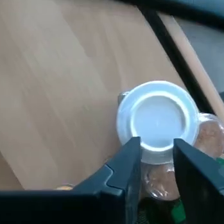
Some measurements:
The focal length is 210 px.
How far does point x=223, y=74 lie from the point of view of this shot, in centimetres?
Depth: 98.1cm.

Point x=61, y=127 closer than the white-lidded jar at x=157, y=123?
No

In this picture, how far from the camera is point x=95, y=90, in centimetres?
It's about 21.1cm away.

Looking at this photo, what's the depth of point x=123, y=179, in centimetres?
About 6.4cm from the camera.

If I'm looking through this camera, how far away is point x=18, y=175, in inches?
Maybe 8.5in.

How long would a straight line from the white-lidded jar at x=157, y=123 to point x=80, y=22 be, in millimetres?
I get 147mm.

